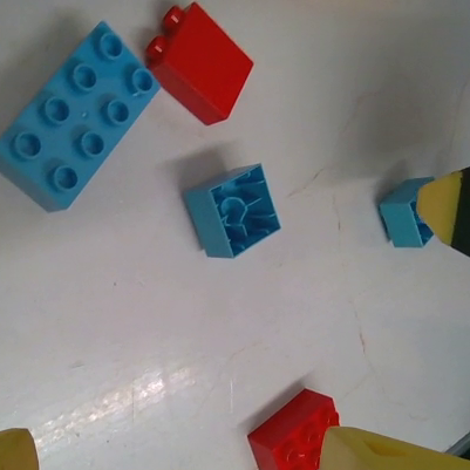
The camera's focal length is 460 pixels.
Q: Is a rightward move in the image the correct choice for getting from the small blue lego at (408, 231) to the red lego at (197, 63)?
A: no
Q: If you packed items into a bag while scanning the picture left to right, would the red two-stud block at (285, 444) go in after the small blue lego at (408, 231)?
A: no
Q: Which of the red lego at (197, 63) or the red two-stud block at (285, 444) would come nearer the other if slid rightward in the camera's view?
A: the red lego
